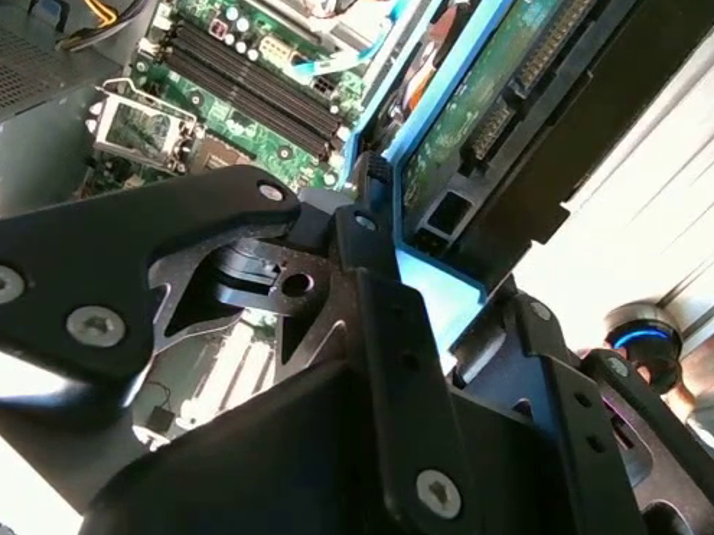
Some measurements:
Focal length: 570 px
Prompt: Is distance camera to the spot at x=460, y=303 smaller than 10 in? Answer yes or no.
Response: Yes.

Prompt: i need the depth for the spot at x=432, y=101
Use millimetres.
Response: ~145 mm.

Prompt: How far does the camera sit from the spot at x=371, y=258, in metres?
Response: ~0.108 m.

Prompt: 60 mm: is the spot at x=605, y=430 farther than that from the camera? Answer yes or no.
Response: Yes.

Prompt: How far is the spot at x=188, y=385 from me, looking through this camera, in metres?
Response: ~0.436 m.

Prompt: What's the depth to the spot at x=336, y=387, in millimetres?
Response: ~82 mm.

